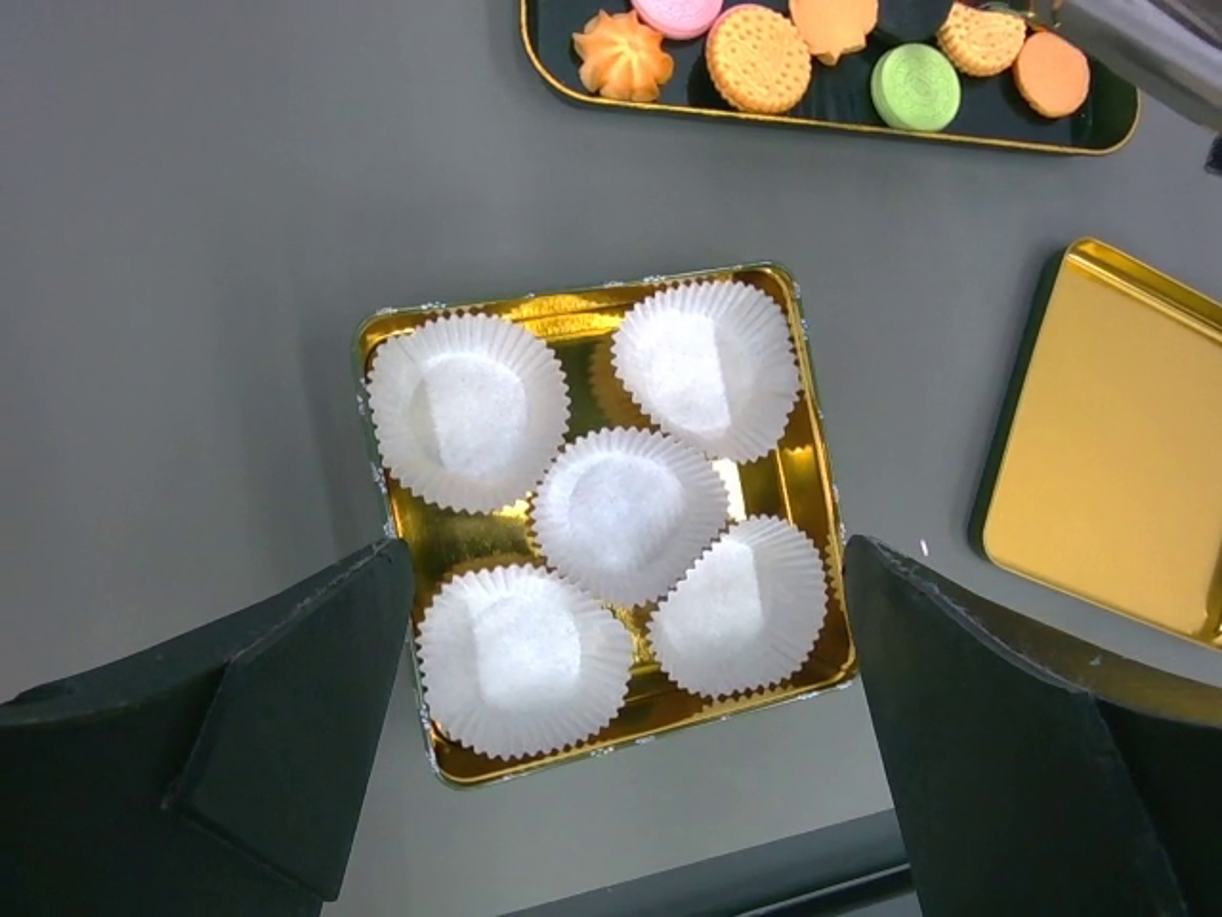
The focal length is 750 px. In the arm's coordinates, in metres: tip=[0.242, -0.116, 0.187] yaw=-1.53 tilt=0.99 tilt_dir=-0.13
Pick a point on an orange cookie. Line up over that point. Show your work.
Orange cookie: pixel (1051, 67)
Spot straight below the gripper: (538, 546)
Gap right in the image ≈ 0.261 m
Gap up in the image ≈ 0.240 m
Image right, in the arm's axes = (cos(yaw), sin(yaw)) = (cos(-1.53), sin(-1.53)) = (0.041, -0.999)
Image up, in the arm's axes = (-sin(yaw), cos(yaw)) = (0.999, 0.041)
Move = gap right · image right + gap up · image up = 0.261 · (0.041, -0.999) + 0.240 · (0.999, 0.041) = (0.250, -0.251) m
Target = tip + move = (0.242, -0.116) + (0.250, -0.251) = (0.492, -0.367) m
Length of the move = √(0.250² + (-0.251)²) = 0.354 m
Lined up before moving (within 0.02 m)? 0.354 ≥ 0.02, so no
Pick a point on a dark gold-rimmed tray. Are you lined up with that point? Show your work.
Dark gold-rimmed tray: pixel (995, 115)
Spot straight below the gripper: (538, 546)
Gap right in the image ≈ 0.233 m
Gap up in the image ≈ 0.215 m
Image right, in the arm's axes = (cos(yaw), sin(yaw)) = (cos(-1.53), sin(-1.53)) = (0.041, -0.999)
Image up, in the arm's axes = (-sin(yaw), cos(yaw)) = (0.999, 0.041)
Move = gap right · image right + gap up · image up = 0.233 · (0.041, -0.999) + 0.215 · (0.999, 0.041) = (0.224, -0.224) m
Target = tip + move = (0.242, -0.116) + (0.224, -0.224) = (0.466, -0.340) m
Length of the move = √(0.224² + (-0.224)²) = 0.317 m
Lined up (within 0.02 m)? 0.317 ≥ 0.02, so no
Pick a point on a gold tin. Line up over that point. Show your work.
Gold tin: pixel (1100, 507)
Spot straight below the gripper: (538, 546)
Gap right in the image ≈ 0.295 m
Gap up in the image ≈ 0.017 m
Image right, in the arm's axes = (cos(yaw), sin(yaw)) = (cos(-1.53), sin(-1.53)) = (0.041, -0.999)
Image up, in the arm's axes = (-sin(yaw), cos(yaw)) = (0.999, 0.041)
Move = gap right · image right + gap up · image up = 0.295 · (0.041, -0.999) + 0.017 · (0.999, 0.041) = (0.029, -0.294) m
Target = tip + move = (0.242, -0.116) + (0.029, -0.294) = (0.271, -0.410) m
Length of the move = √(0.029² + (-0.294)²) = 0.295 m
Lined up before moving (within 0.02 m)? 0.295 ≥ 0.02, so no
